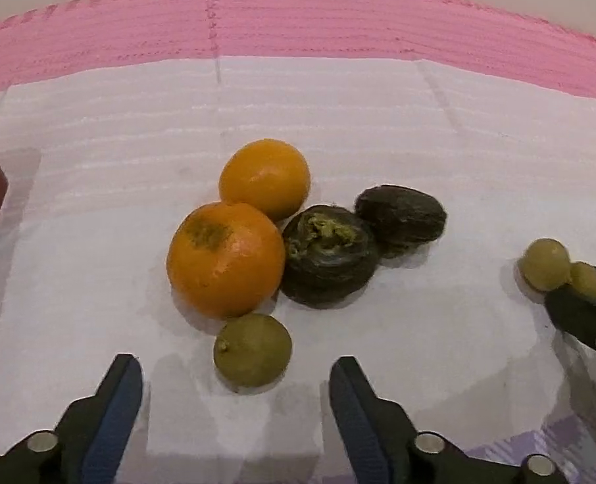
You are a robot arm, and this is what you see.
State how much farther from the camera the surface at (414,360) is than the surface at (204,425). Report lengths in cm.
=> 2.2 cm.
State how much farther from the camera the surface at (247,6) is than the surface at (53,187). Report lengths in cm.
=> 12.6 cm.
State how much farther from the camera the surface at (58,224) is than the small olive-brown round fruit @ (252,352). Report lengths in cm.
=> 4.3 cm.
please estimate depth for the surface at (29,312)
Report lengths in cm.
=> 13.9 cm.
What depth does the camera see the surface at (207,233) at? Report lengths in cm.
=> 13.0 cm.
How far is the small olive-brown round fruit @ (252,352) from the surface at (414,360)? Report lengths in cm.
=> 6.5 cm.
